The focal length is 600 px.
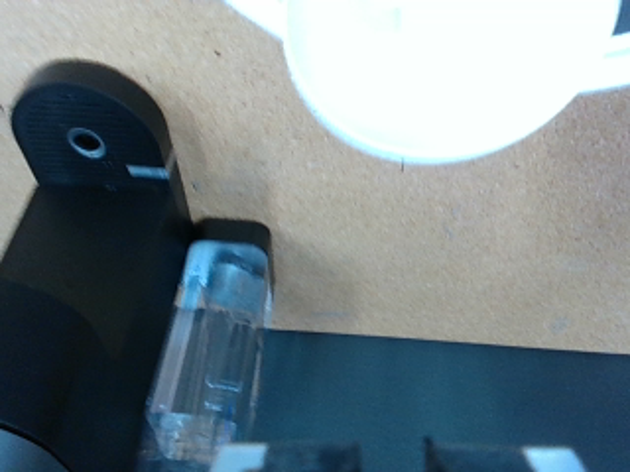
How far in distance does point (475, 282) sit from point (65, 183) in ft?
1.365

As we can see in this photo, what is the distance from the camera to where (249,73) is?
1.507 ft

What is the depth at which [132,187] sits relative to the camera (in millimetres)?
527

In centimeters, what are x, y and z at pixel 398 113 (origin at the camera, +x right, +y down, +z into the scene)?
(2.0, -3.3, 16.3)

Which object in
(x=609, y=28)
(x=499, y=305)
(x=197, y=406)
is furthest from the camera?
(x=499, y=305)

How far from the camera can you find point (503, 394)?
71.2 centimetres

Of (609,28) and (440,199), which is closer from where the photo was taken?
(609,28)

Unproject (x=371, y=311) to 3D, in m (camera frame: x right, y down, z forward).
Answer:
(0.054, 0.091, 0.710)

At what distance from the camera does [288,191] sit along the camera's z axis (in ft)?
1.834

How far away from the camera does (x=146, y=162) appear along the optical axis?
1.642 ft

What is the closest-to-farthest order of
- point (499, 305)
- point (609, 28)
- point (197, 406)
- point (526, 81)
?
point (609, 28), point (526, 81), point (197, 406), point (499, 305)

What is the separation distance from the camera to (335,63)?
0.516 feet

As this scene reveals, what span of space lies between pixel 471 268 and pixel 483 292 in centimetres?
4.6

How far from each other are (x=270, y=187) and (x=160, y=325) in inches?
6.16

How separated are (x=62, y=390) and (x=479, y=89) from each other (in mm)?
297

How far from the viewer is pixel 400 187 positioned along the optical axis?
54.2 cm

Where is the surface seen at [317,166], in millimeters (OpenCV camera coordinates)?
(-6, -61, 529)

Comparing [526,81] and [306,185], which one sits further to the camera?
[306,185]

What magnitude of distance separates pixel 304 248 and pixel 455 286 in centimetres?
17.1

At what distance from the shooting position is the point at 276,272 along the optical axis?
2.170 ft

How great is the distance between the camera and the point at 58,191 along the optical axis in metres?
0.525

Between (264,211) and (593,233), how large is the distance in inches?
12.28

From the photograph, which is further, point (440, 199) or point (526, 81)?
point (440, 199)
